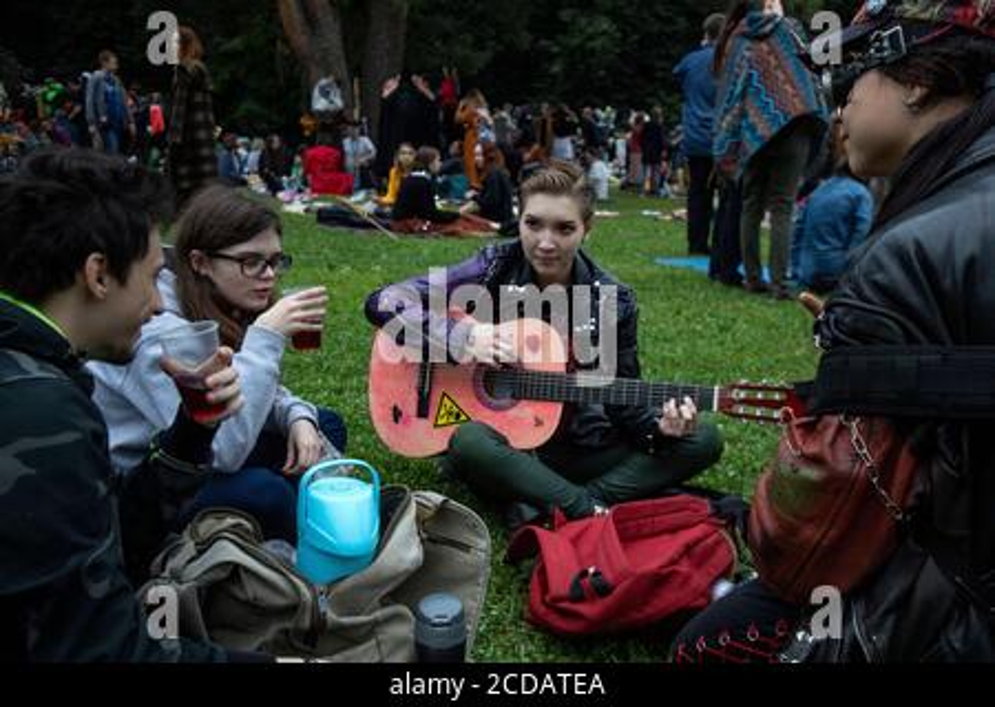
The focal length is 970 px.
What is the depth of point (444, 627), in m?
1.984
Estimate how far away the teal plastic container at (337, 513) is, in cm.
223.8
